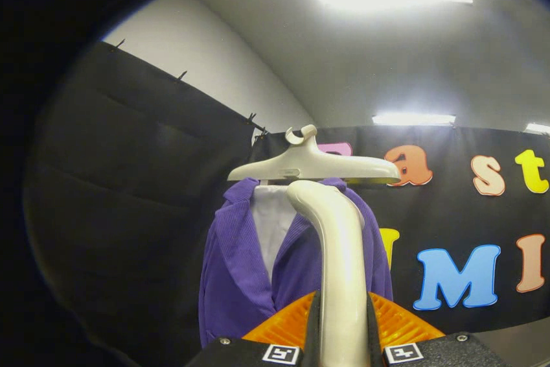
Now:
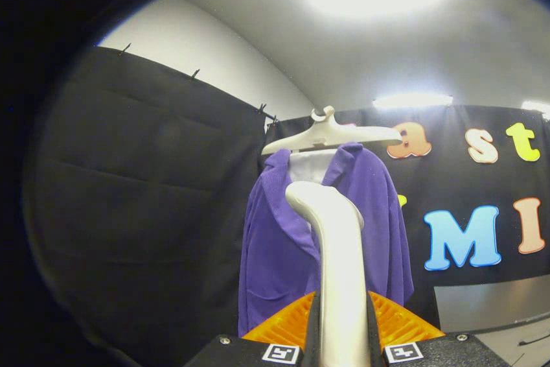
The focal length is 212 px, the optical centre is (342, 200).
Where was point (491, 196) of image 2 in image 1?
[493, 233]
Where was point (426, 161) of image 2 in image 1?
[426, 191]
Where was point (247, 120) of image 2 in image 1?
[233, 131]
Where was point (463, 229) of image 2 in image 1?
[460, 268]
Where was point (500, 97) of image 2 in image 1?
[511, 119]
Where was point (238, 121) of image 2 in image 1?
[224, 131]
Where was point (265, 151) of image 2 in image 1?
[232, 176]
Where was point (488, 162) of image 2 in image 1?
[493, 194]
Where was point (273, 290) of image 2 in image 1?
hidden
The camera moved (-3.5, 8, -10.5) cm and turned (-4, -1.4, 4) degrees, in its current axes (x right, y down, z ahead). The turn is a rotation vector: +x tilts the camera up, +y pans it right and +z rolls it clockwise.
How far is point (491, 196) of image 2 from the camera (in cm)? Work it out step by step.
Match in image 1: (493, 233)
Lens distortion: too large to triangulate
Depth by eye ≈ 80.2 cm
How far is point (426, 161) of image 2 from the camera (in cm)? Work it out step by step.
Match in image 1: (426, 191)
Lens distortion: too large to triangulate
Depth by eye ≈ 97.0 cm
